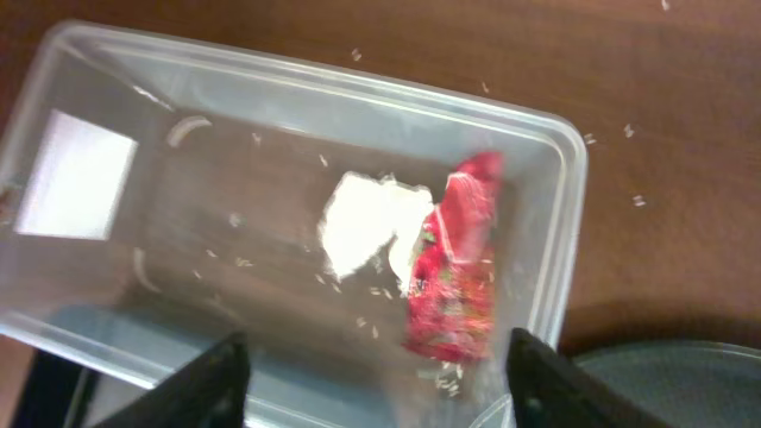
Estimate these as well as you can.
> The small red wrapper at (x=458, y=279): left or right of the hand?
right
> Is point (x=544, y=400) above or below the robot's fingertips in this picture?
below
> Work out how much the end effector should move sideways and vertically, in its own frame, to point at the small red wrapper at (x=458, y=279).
5.7 cm right; 9.6 cm down
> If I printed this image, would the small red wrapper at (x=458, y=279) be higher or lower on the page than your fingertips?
higher
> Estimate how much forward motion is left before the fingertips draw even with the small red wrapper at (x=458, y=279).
around 16.4 cm
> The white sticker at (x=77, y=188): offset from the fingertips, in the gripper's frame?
21.0 cm left; 2.8 cm down; 17.5 cm forward
